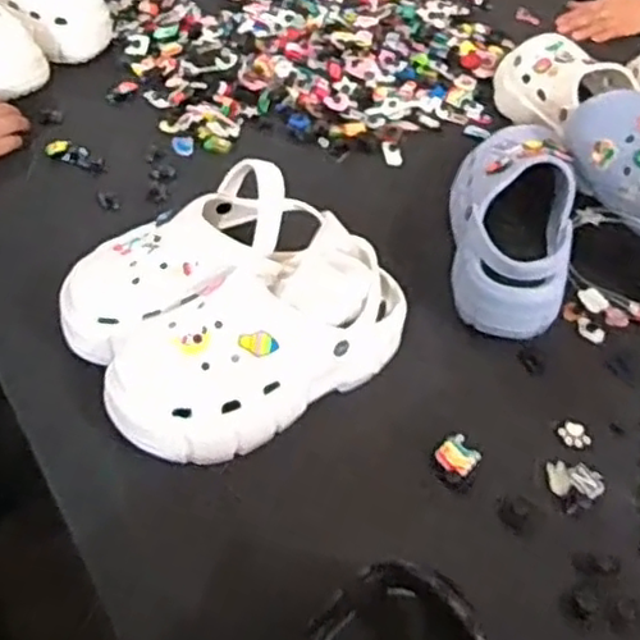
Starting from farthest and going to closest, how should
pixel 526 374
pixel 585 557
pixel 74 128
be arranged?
pixel 74 128, pixel 526 374, pixel 585 557

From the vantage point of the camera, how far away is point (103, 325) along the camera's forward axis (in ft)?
2.130

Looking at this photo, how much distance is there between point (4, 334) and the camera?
2.377 feet

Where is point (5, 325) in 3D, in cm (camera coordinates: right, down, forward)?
(-29.0, 0.5, 72.8)

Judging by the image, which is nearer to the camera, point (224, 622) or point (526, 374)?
point (224, 622)

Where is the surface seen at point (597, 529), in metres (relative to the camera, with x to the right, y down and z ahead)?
(0.213, 0.160, 0.620)

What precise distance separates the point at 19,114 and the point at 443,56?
21.43 inches

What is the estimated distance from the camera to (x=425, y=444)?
0.651m

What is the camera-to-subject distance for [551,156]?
0.757 m

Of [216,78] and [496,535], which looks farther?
[216,78]

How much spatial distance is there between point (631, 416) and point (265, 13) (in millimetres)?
731

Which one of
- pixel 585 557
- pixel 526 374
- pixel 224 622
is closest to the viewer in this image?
pixel 224 622

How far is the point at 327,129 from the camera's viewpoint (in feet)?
3.027

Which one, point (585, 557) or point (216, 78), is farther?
point (216, 78)

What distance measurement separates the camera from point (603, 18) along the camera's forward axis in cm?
112.9

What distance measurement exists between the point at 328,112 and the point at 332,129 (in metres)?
0.035

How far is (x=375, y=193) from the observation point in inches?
33.27

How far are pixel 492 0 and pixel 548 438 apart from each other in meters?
0.769

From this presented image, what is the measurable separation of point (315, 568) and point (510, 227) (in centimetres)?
37.0

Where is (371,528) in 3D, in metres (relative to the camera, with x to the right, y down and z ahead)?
(0.038, 0.153, 0.597)

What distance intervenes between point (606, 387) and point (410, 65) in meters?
0.521

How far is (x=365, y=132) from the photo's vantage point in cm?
92.6

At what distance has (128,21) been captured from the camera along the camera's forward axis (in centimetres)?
104.4
